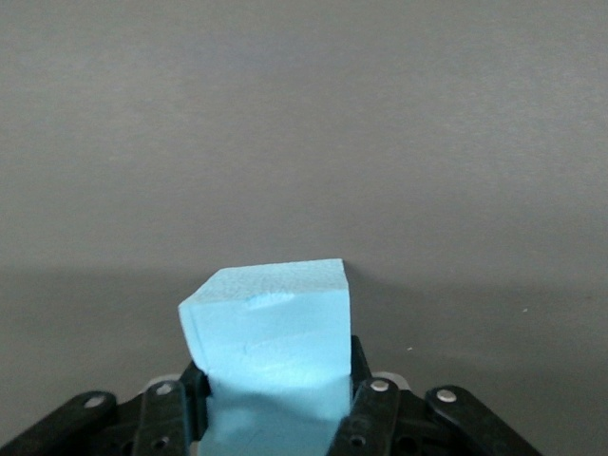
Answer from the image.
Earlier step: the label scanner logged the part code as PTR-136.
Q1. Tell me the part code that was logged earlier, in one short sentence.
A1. The logged part code was PTR-136.

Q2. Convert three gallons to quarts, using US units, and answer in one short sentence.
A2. Three US gallons equal 12 quarts.

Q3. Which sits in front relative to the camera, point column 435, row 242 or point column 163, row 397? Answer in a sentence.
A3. Point column 163, row 397 is nearer.

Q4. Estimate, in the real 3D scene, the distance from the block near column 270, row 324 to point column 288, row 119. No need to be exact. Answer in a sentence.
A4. I get 10 centimetres.

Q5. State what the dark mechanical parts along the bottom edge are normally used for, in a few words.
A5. Grasping and holding objects

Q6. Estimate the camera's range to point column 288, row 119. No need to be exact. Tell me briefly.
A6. Somewhere near 18 centimetres.

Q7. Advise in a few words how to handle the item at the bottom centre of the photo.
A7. Grip it gently to avoid dents

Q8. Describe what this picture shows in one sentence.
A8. A light blue block sits between two black gripper fingers in front of a plain grey surface.

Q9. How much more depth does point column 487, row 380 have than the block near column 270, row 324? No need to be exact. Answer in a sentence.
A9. Point column 487, row 380 sits 6 centimetres further back.

